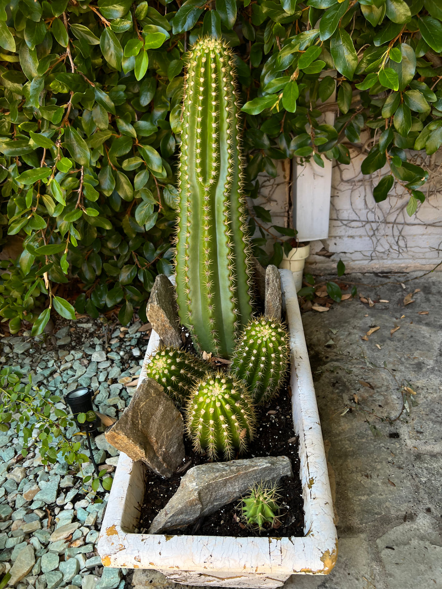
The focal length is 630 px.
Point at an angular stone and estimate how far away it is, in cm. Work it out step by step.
Location: (217, 489)
Opposite edges: (148, 529), (285, 456)
Size in the image = sqrt((285 - 148)^2 + (529 - 456)^2) = 155 px
Actual size ≈ 23.5 cm
Distance from the camera = focal length * actual size / size in the image = 630 * 23.5 / 155 = 95.5 cm
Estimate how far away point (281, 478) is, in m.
1.005
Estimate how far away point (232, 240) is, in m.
1.157
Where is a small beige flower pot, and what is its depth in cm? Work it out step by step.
Location: (296, 263)
Opposite edges: (296, 291), (299, 245)
Size in the image = sqrt((299 - 296)^2 + (291 - 245)^2) = 46 px
Actual size ≈ 12.7 cm
Distance from the camera = focal length * actual size / size in the image = 630 * 12.7 / 46 = 173.9 cm
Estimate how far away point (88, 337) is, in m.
1.624
